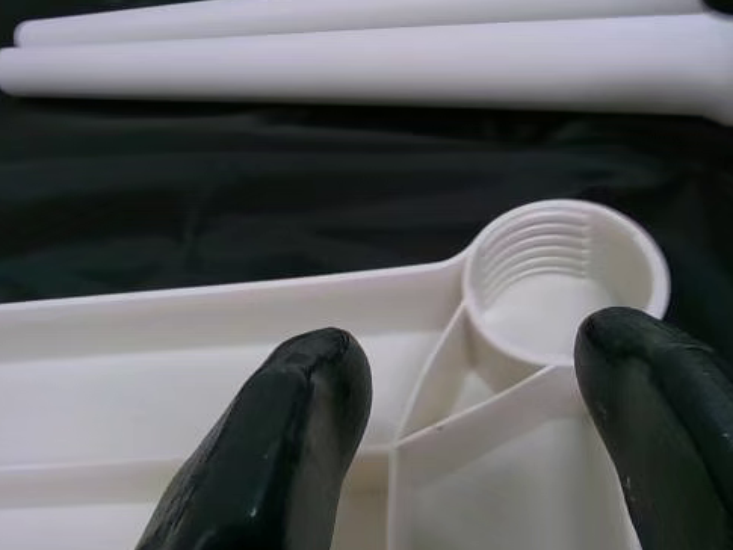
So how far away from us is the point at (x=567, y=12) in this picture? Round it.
10 inches
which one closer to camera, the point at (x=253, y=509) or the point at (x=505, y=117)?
the point at (x=253, y=509)
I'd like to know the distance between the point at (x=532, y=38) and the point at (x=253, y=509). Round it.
9 inches
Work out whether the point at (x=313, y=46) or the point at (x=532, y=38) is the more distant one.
the point at (x=313, y=46)
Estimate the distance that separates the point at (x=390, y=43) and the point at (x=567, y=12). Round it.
3 inches
